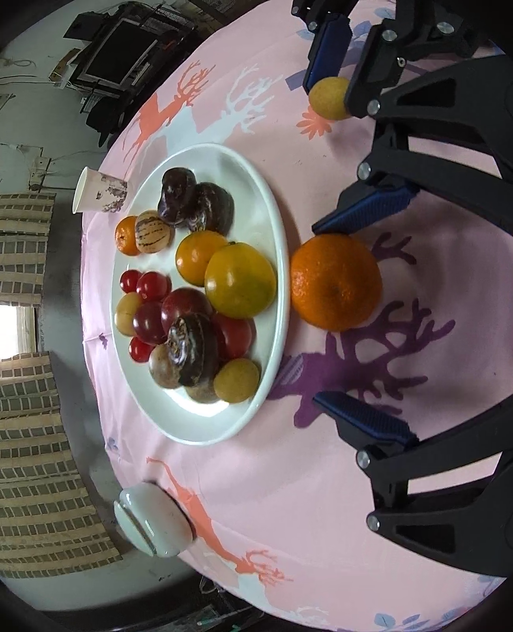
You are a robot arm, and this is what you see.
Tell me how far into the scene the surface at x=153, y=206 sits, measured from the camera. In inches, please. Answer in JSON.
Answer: {"estimate_in": 9.1}
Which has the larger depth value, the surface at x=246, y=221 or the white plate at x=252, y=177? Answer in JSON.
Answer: {"estimate": "surface at x=246, y=221"}
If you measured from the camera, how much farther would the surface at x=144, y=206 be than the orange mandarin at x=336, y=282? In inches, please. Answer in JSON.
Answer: {"estimate_in": 5.4}
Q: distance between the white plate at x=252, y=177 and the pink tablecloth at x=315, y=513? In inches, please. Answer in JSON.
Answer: {"estimate_in": 9.2}
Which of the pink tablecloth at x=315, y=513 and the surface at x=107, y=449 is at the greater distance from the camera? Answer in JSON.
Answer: {"estimate": "surface at x=107, y=449"}
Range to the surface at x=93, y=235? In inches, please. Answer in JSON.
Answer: {"estimate_in": 15.7}
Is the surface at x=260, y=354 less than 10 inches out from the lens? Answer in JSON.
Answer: {"estimate": true}
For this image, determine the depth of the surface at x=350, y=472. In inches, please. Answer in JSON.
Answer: {"estimate_in": 4.8}
